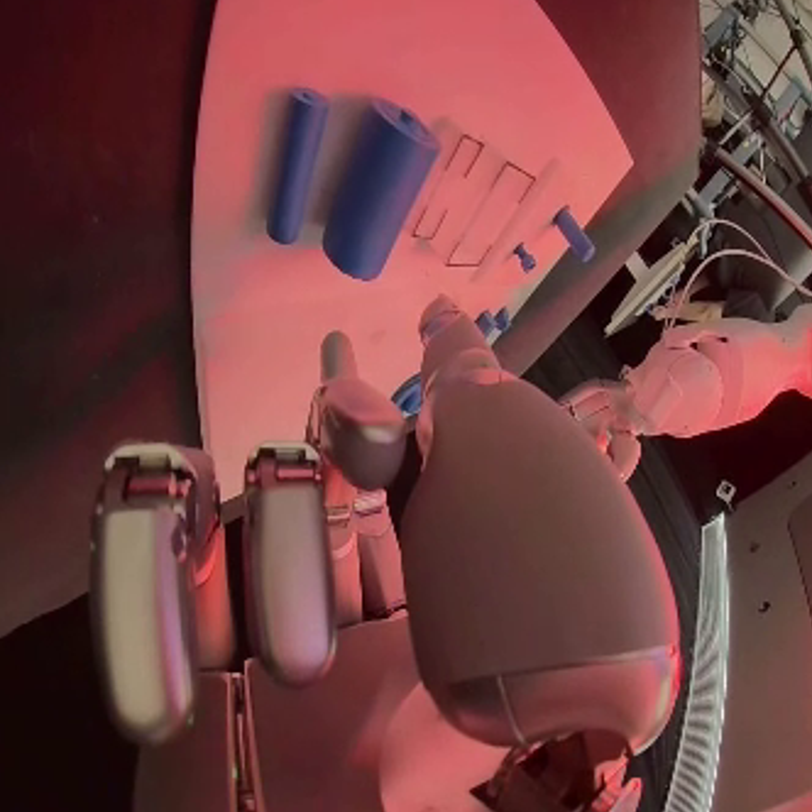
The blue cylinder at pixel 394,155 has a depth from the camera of four inches.
